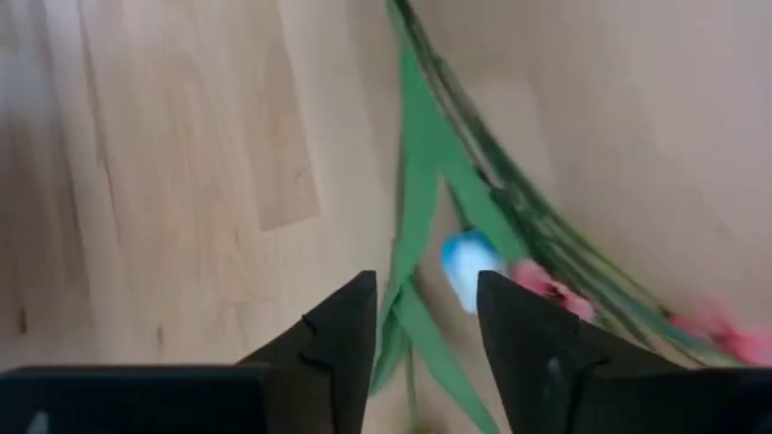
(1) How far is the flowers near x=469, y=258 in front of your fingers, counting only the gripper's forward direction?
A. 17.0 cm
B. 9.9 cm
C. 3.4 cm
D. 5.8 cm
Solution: B
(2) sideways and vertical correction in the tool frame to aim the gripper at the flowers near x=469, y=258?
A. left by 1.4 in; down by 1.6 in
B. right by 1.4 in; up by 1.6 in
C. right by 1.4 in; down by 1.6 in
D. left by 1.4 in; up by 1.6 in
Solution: C
